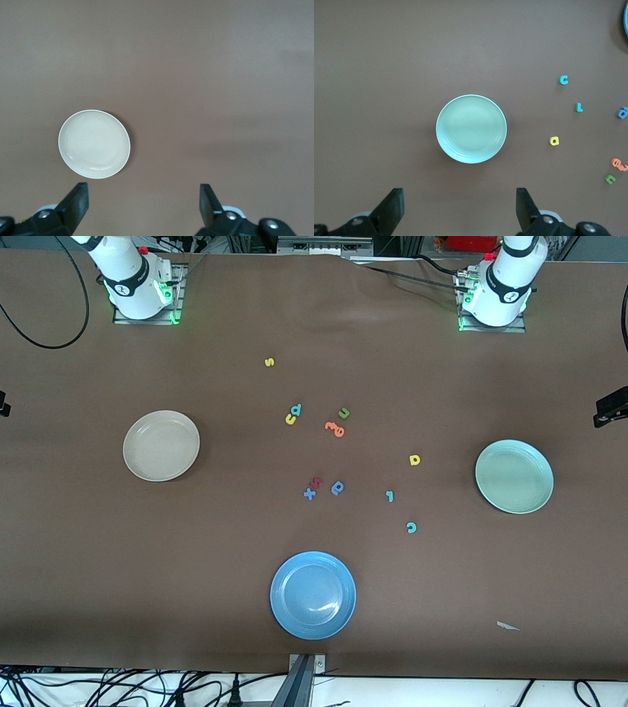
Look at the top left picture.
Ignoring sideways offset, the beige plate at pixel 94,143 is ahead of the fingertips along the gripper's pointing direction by 371mm.
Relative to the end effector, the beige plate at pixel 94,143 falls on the left.
